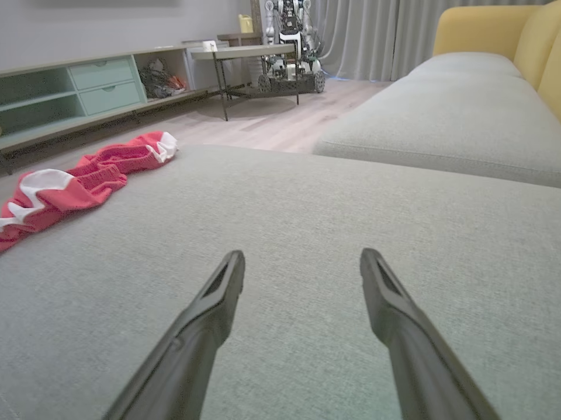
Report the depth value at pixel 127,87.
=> about 2.14 m
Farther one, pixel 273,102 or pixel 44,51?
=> pixel 273,102
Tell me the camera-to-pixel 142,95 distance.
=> about 2.26 m
